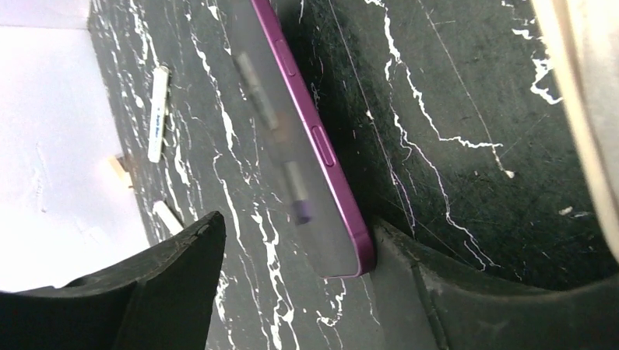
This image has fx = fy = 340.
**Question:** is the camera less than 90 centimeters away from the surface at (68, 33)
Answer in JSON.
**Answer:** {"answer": true}

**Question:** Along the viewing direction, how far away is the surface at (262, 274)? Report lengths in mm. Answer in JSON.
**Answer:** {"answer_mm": 250}

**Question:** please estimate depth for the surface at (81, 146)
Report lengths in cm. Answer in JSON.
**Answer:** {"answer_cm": 55.6}

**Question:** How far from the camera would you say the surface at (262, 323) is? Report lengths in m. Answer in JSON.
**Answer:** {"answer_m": 0.266}

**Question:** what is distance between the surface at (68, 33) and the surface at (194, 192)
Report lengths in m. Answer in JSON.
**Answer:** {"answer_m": 0.511}

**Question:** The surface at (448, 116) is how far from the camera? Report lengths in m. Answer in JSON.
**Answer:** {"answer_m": 0.119}

